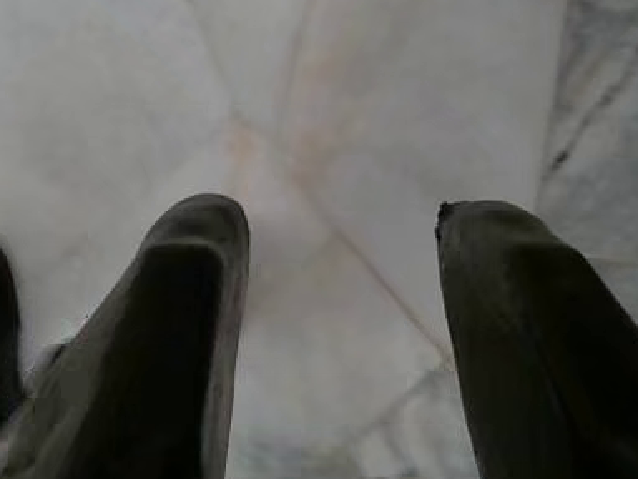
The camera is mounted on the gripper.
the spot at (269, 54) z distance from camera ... 629 millimetres.
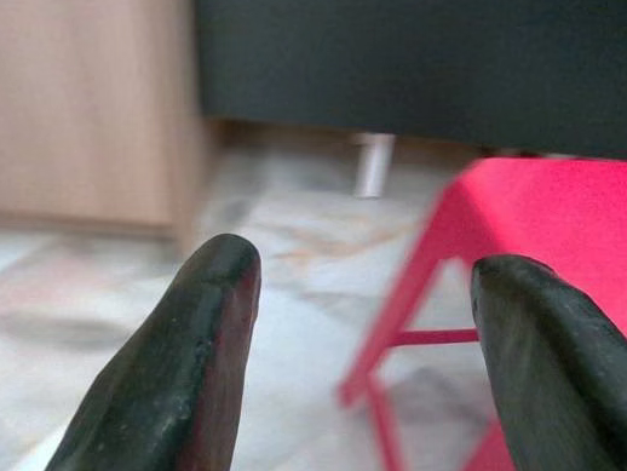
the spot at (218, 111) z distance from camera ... 923 millimetres.
